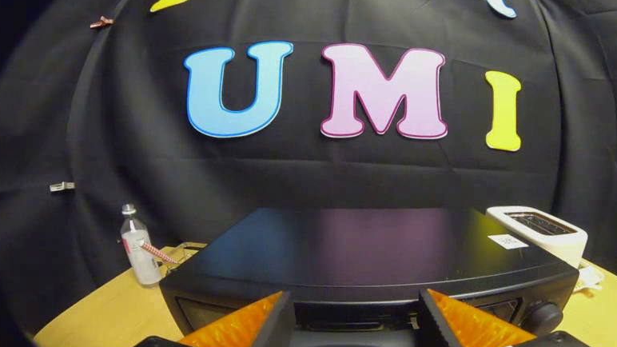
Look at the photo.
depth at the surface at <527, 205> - 676 millimeters.
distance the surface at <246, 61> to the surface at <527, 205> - 1063 millimeters.
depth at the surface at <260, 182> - 703 millimeters.
